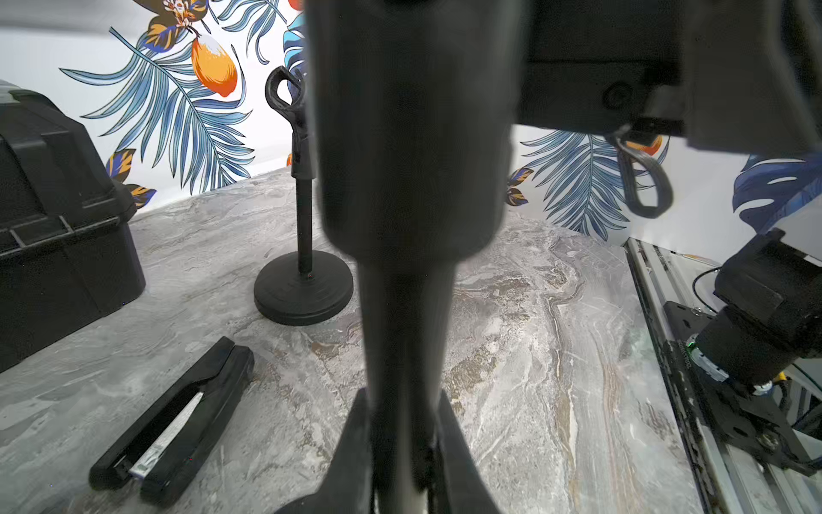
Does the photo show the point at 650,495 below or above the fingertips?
below
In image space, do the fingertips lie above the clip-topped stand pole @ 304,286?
no
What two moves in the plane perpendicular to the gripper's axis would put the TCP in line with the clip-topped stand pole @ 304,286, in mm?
118 to the left, then 106 down
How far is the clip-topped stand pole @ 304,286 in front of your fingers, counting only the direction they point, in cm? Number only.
21.6
